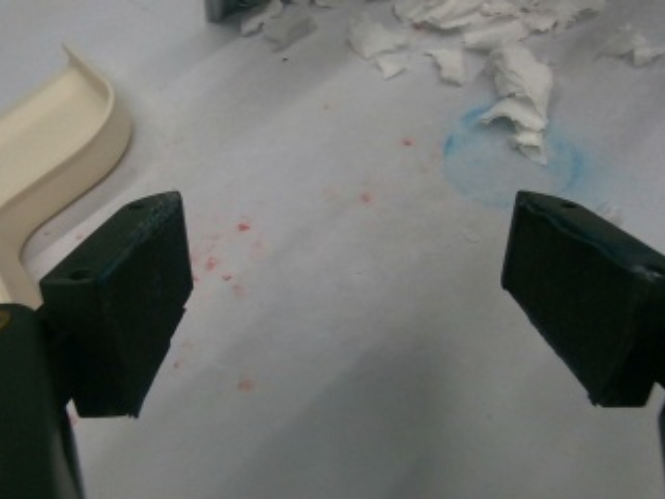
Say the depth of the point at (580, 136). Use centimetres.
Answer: Looks like 15.7 centimetres.
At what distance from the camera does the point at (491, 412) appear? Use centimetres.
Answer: I'd estimate 11.7 centimetres.
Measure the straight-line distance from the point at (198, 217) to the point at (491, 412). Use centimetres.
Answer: roughly 12.1 centimetres
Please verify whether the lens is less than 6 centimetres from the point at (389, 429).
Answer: no
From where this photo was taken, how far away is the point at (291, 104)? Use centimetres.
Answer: It's about 19.6 centimetres away.
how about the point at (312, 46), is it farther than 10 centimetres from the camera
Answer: yes
